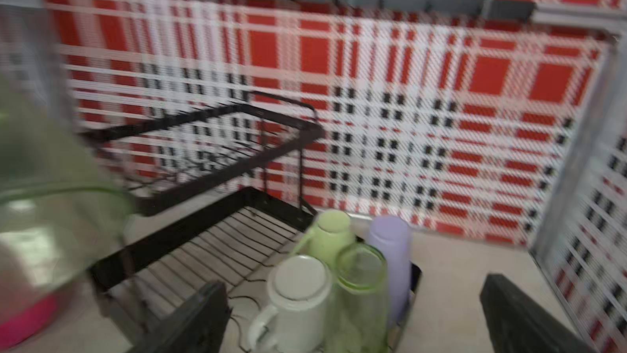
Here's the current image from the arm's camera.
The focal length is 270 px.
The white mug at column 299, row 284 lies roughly 0.276m from the fingertips.
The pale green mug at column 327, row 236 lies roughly 0.312m from the fingertips.
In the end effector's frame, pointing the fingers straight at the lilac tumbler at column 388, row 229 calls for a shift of 0.047m to the right and 0.172m down.
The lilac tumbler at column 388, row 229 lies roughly 0.286m from the fingertips.
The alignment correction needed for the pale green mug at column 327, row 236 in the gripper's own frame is 0.040m to the left and 0.198m down.
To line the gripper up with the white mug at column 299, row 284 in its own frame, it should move 0.071m to the left and 0.207m down.
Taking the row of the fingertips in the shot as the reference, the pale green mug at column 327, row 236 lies above it.
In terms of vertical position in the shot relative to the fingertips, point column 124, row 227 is further up.
